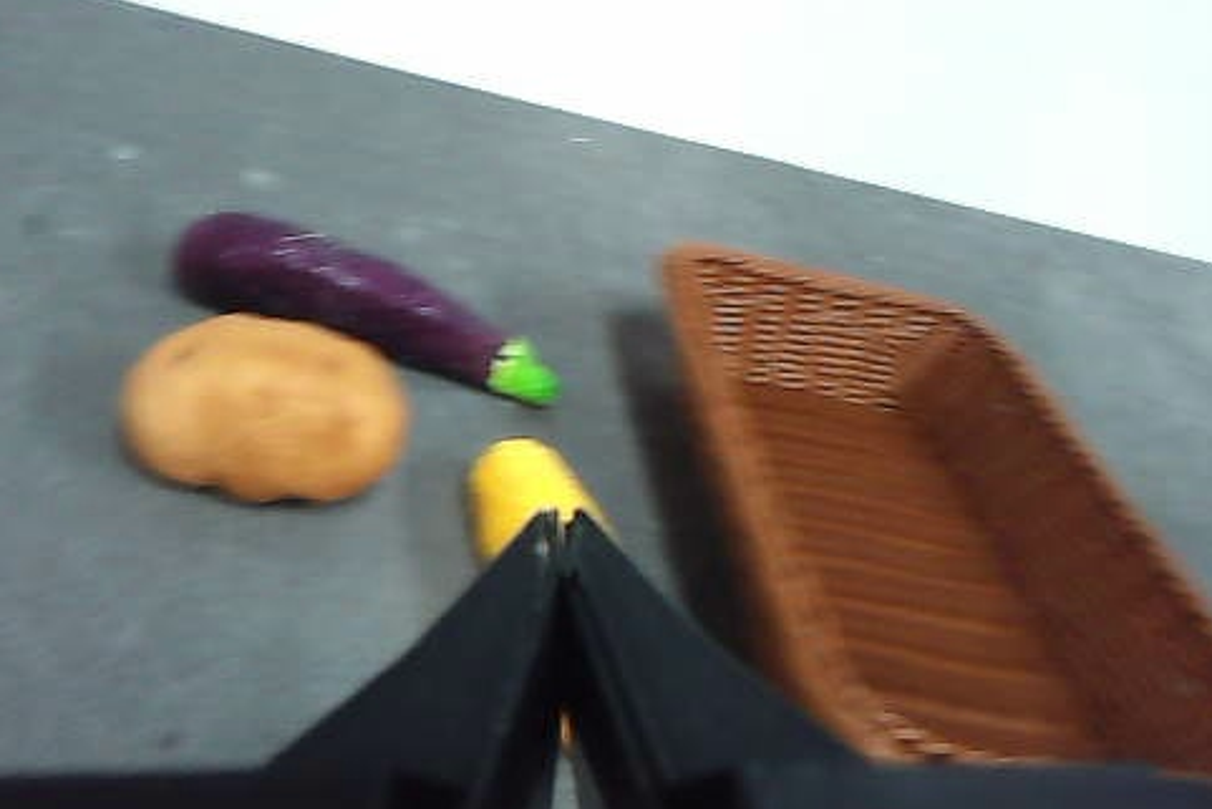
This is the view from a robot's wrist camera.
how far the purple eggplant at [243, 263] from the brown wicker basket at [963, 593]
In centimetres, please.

The distance is about 33.2 cm.

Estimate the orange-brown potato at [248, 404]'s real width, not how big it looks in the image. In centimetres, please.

Around 6.1 cm, I'd say.

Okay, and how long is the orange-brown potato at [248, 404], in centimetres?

9.3 cm, roughly.

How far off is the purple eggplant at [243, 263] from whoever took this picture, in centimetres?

Maybe 46.8 cm.

